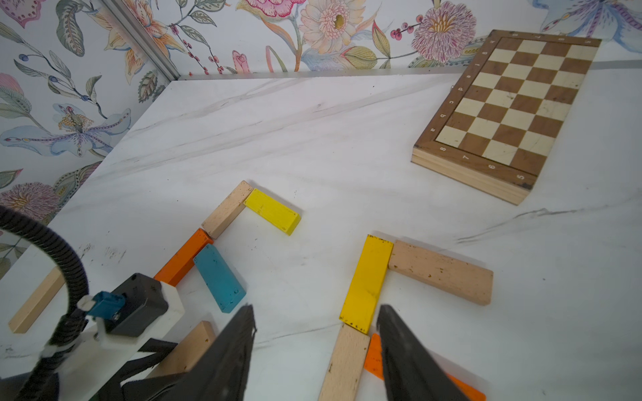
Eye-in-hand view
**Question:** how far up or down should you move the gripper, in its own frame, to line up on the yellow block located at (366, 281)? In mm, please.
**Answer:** down by 97

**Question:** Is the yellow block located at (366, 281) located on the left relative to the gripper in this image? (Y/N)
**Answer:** N

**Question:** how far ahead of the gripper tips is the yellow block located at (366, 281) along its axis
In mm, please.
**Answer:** 111

